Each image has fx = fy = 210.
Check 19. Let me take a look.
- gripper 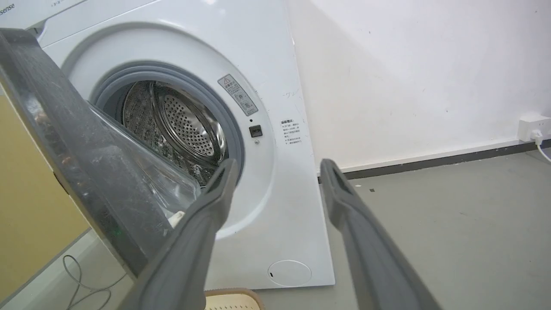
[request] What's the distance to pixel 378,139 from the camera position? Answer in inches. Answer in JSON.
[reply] {"value_in": 35.8}
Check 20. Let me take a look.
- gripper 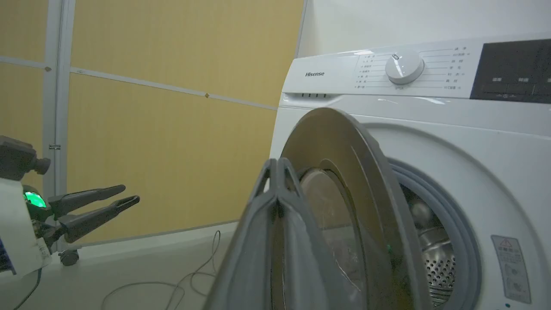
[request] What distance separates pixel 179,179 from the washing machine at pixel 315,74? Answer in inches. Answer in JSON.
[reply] {"value_in": 33.0}
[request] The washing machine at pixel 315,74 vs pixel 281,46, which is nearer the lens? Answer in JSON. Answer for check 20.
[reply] {"value": "washing machine at pixel 315,74"}
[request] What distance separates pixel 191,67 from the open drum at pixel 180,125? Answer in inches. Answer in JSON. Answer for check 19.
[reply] {"value_in": 20.9}
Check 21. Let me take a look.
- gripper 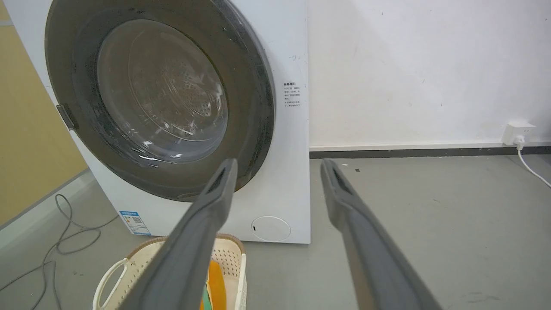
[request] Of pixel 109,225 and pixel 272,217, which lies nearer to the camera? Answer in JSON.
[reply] {"value": "pixel 272,217"}
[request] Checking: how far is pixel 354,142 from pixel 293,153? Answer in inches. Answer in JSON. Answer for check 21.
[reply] {"value_in": 25.0}
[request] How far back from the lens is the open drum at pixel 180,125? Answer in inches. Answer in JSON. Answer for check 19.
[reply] {"value_in": 33.2}
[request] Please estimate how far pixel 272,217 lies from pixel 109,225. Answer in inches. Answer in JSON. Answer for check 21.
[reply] {"value_in": 27.6}
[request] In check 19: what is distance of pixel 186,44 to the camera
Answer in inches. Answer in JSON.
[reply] {"value_in": 13.8}
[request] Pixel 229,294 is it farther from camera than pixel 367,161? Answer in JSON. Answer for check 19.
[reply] {"value": false}
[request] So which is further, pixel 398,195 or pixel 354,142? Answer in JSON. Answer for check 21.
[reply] {"value": "pixel 354,142"}
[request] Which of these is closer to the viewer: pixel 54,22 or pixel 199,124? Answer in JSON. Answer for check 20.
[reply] {"value": "pixel 54,22"}
